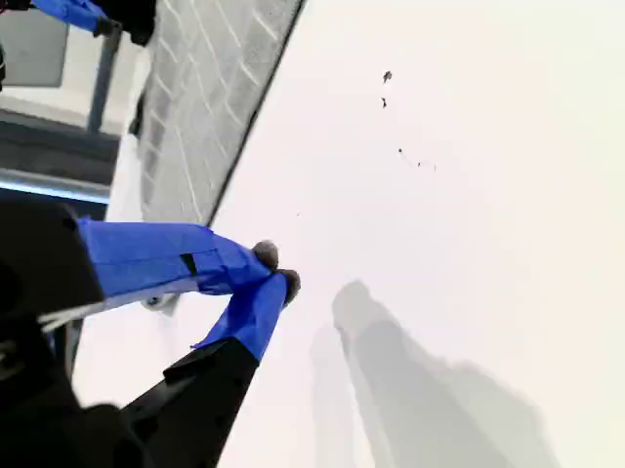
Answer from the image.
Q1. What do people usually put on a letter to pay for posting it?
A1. A postage stamp

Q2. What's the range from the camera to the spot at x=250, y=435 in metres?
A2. 0.205 m

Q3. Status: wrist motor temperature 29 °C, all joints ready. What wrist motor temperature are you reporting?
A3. 29 °C

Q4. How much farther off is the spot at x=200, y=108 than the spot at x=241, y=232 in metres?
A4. 0.077 m

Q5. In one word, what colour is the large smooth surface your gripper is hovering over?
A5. White

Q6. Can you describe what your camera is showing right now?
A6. My gripper, with blue-wrapped fingers and dark tips, is over a bright, mostly bare surface that has a few small dark marks and a soft shadow on it. Past the edge of that surface there is a grey area with a pattern of lines, and some dark equipment with more blue covering is partly visible in the upper left corner.

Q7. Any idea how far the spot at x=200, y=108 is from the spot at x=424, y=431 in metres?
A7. 0.269 m

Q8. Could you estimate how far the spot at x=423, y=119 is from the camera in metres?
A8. 0.132 m

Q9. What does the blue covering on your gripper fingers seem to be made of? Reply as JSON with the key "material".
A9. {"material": "tape"}

